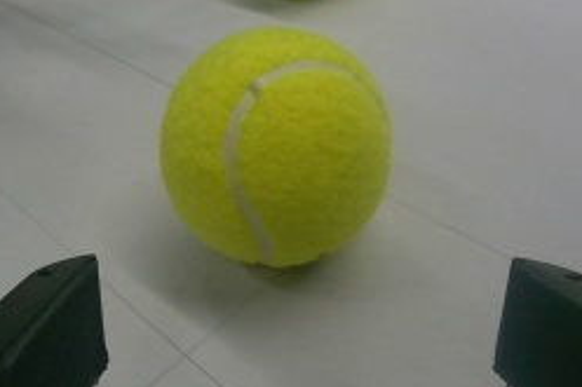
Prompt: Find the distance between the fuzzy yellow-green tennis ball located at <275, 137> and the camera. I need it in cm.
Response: ~11.9 cm

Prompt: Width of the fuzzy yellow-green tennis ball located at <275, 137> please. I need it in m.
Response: ~0.060 m

